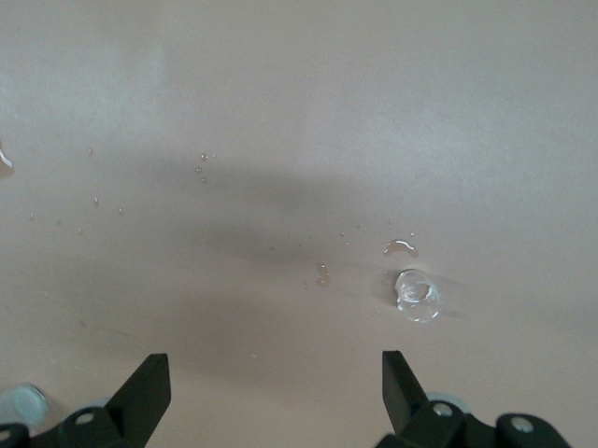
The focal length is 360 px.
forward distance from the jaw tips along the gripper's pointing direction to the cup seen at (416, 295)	30.6 cm
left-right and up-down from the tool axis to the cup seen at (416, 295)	Right by 16.6 cm, then down by 6.9 cm
